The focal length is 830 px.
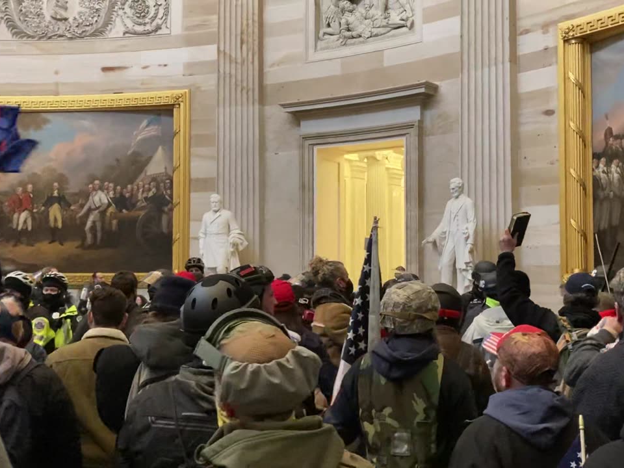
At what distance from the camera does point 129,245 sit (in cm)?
1769

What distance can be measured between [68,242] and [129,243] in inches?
55.2

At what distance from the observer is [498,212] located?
1338cm

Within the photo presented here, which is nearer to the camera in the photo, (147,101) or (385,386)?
(385,386)

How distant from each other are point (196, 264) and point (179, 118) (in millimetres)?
7692

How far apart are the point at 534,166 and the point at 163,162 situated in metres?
8.08

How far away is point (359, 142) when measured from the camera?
623 inches

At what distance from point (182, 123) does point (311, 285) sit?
34.1ft

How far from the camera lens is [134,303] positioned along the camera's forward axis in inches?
242

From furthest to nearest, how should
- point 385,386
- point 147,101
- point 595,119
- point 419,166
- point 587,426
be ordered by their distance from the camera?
point 147,101
point 419,166
point 595,119
point 385,386
point 587,426

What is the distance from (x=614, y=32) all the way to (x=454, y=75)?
124 inches

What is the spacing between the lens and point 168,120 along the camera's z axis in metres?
17.7

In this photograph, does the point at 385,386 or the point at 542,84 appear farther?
the point at 542,84

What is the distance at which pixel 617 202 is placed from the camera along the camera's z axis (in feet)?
38.7

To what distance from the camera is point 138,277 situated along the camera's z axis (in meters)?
17.3

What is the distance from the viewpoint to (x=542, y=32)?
13102mm

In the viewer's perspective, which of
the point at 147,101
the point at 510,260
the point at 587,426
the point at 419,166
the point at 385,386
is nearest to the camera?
the point at 587,426

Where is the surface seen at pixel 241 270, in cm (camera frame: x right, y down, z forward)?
(-41, 21, 488)

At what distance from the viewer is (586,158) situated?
40.5ft

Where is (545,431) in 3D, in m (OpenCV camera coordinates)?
(0.79, 0.67, 2.76)

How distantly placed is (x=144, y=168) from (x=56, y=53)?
3.44 metres

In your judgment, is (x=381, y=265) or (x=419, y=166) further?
(x=381, y=265)

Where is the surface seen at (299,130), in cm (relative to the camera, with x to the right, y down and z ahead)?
(-24, -206, 1652)
